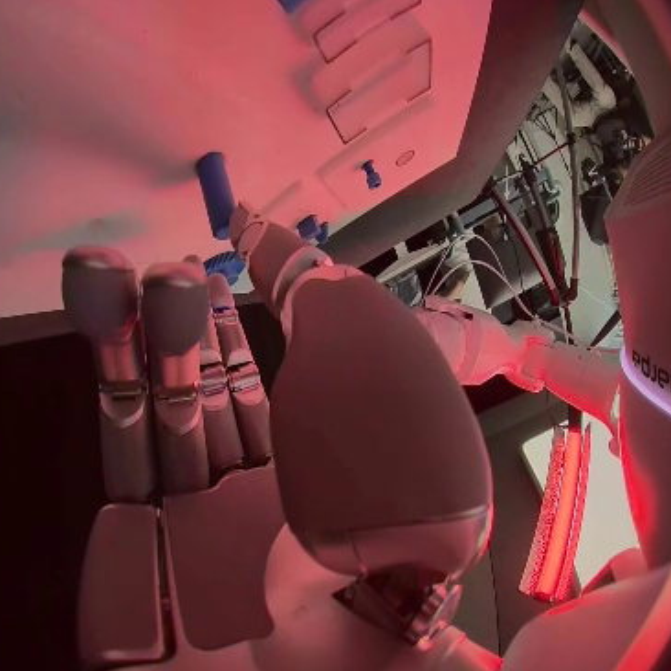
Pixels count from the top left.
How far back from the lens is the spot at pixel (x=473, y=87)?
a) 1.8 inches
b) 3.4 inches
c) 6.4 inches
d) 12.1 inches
c
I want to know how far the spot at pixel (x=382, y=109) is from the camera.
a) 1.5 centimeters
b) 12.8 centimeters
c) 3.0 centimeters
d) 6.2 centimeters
b
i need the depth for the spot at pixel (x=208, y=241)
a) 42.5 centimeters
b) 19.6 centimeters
b
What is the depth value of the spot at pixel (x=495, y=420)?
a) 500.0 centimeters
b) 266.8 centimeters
b
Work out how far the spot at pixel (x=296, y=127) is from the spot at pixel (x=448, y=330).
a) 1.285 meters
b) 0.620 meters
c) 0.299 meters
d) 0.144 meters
c
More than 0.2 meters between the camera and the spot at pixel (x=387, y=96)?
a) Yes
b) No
b
